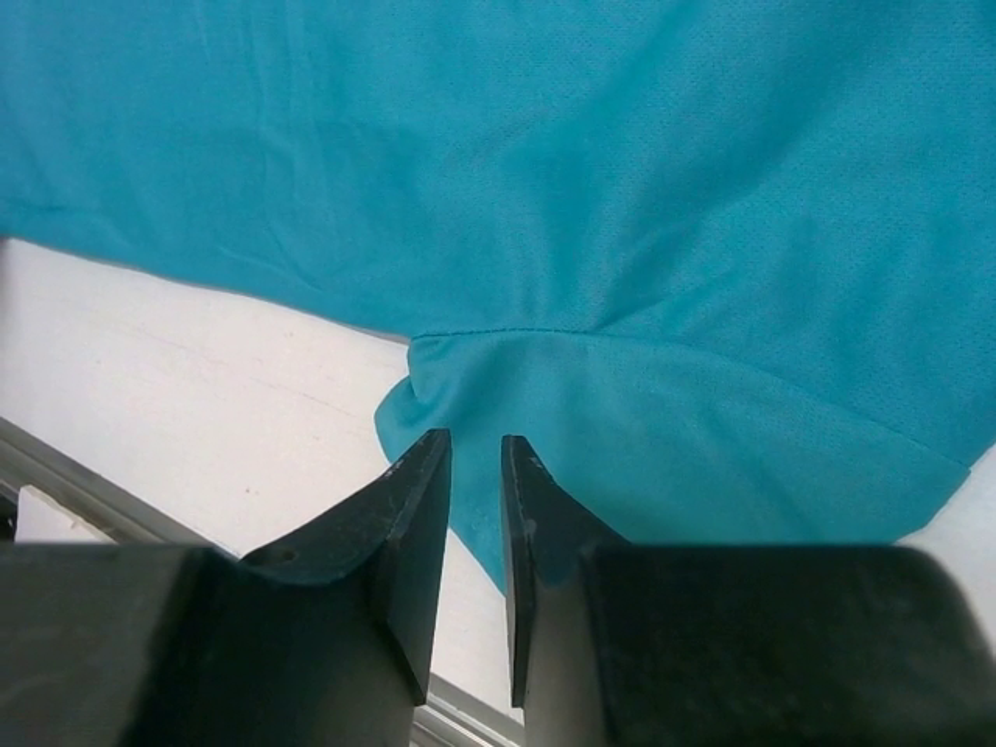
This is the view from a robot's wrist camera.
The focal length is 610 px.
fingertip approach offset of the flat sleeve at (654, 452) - 3.0 cm
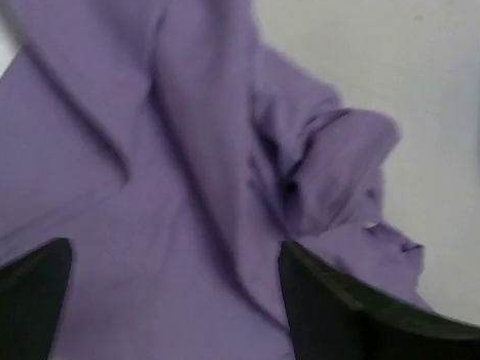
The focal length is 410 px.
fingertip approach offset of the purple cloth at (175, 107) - 12.3 cm
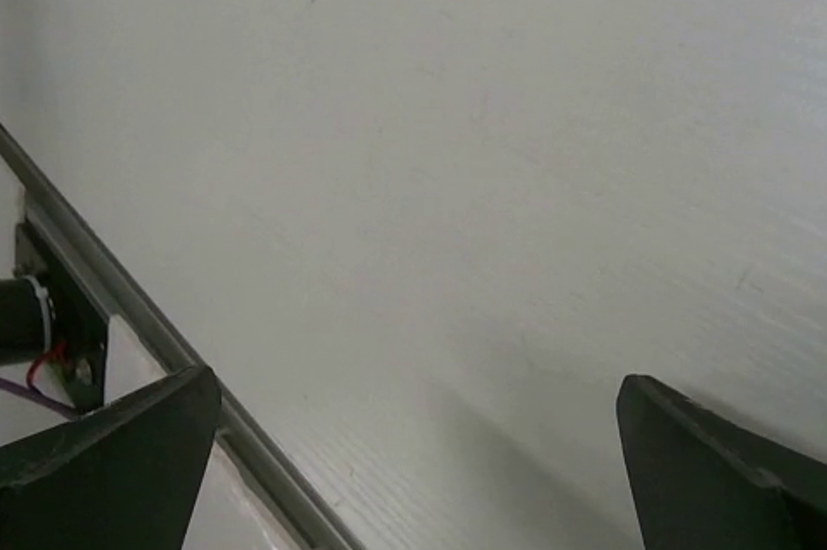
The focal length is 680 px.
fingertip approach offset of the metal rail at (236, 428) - 8.9 cm
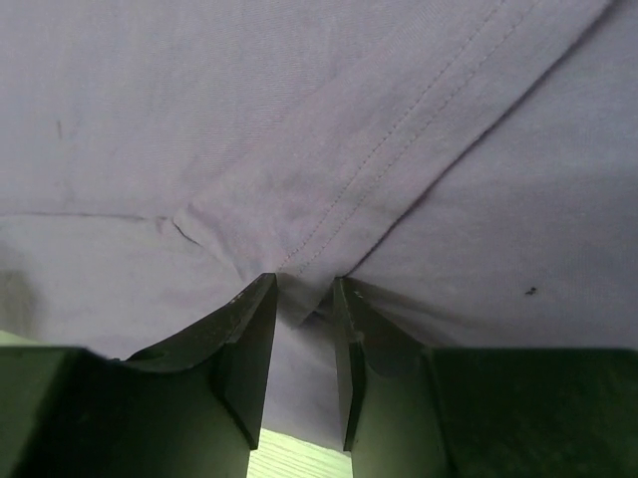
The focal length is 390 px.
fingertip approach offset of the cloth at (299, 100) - 4.7 cm
